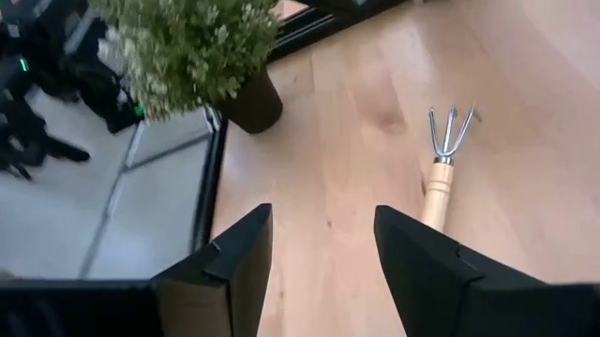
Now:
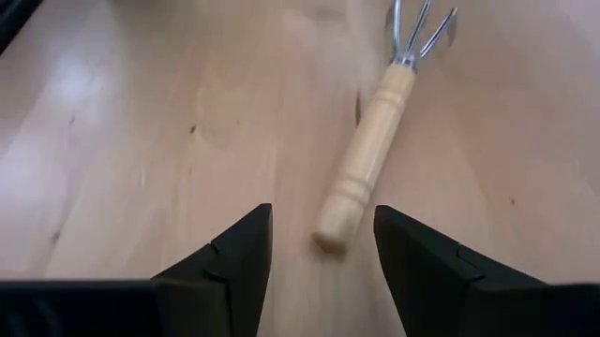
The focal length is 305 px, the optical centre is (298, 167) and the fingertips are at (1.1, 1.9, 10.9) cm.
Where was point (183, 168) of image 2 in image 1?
[332, 249]
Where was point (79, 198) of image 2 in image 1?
[286, 273]
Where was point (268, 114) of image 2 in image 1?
[370, 205]
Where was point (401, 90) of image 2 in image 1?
[445, 180]
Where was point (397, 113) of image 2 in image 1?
[445, 196]
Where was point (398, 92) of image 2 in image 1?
[443, 181]
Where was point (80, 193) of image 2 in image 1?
[285, 270]
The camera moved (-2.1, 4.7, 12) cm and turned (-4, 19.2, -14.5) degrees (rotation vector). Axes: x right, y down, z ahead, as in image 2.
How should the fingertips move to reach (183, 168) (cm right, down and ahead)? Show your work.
In image 1: (332, 249)
Lens distortion: small
With the camera's turn undone = (332, 249) rotated by (4, -19.2, 14.5) degrees = (210, 222)
Shift in y = 222 - 168 = 54 px
Pixels from centre = 222 - 167 = 55 px
Depth = (focal length * move down - pixels from centre * move ahead) / shift = (305 * 4.7 - 55 * 12) / 54 = (1433.5 - 660) / 54 = 773.5 / 54 = 14.3 cm
Right of the camera = (x - centre x) * depth / focal length = (183 - 298) * 14.3 / 305 = -5.4 cm
Down from the camera = (y - centre y) * depth / focal length = (168 - 167) * 14.3 / 305 = 0.0 cm
From the fingertips = (right, down, depth) - fingertips = (-5.4, 0.0, 14.3) - (1.1, 1.9, 10.9) = (-6.5, -1.9, 3.4) cm
If I closed now, would that point be between the fingertips? no
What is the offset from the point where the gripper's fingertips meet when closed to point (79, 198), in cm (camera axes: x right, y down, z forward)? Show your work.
In image 1: (286, 273)
Lens distortion: small
With the camera's turn undone = (286, 273) rotated by (4, -19.2, 14.5) degrees = (154, 238)
Shift in x = 154 - 79 = 75 px
Pixels from centre = 154 - 298 = -144 px
Depth = (focal length * move right - pixels from centre * move ahead) / shift = (305 * (-2.1) - (-144) * 12) / 75 = (-640.5 - (-1728)) / 75 = 1087.5 / 75 = 14.5 cm
Right of the camera = (x - centre x) * depth / focal length = (79 - 298) * 14.5 / 305 = -10.4 cm
Down from the camera = (y - centre y) * depth / focal length = (198 - 167) * 14.5 / 305 = 1.5 cm
From the fingertips = (right, down, depth) - fingertips = (-10.4, 1.5, 14.5) - (1.1, 1.9, 10.9) = (-11.5, -0.4, 3.6) cm
If I closed now, would that point be between the fingertips? no
